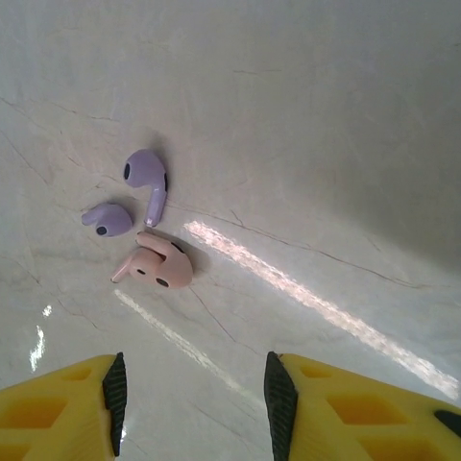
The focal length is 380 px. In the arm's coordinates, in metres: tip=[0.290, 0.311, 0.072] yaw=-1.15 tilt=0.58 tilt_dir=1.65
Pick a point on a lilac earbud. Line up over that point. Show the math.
Lilac earbud: at (147, 175)
Where the gripper would land: (277, 288)
Offset right in the image ≈ -0.050 m
Offset up in the image ≈ 0.040 m
Image right, in the arm's axes = (cos(yaw), sin(yaw)) = (cos(-1.15), sin(-1.15)) = (0.408, -0.913)
Image up, in the arm's axes = (-sin(yaw), cos(yaw)) = (0.913, 0.408)
Move = offset right × image right + offset up × image up = -0.050 × (0.408, -0.913) + 0.040 × (0.913, 0.408) = (0.016, 0.062) m
Goal = tip + move = (0.290, 0.311) + (0.016, 0.062) = (0.306, 0.373) m
Length of the move = √(0.016² + 0.062²) = 0.064 m
Lined up before the move (within 0.02 m)? 0.064 ≥ 0.02, so no
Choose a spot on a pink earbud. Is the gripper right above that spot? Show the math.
Pink earbud: at (159, 268)
Where the gripper would land: (277, 288)
Offset right in the image ≈ -0.046 m
Offset up in the image ≈ 0.002 m
Image right, in the arm's axes = (cos(yaw), sin(yaw)) = (cos(-1.15), sin(-1.15)) = (0.408, -0.913)
Image up, in the arm's axes = (-sin(yaw), cos(yaw)) = (0.913, 0.408)
Move = offset right × image right + offset up × image up = -0.046 × (0.408, -0.913) + 0.002 × (0.913, 0.408) = (-0.017, 0.043) m
Goal = tip + move = (0.290, 0.311) + (-0.017, 0.043) = (0.273, 0.354) m
Length of the move = √((-0.017)² + 0.043²) = 0.046 m
Lined up (within 0.02 m)? 0.046 ≥ 0.02, so no
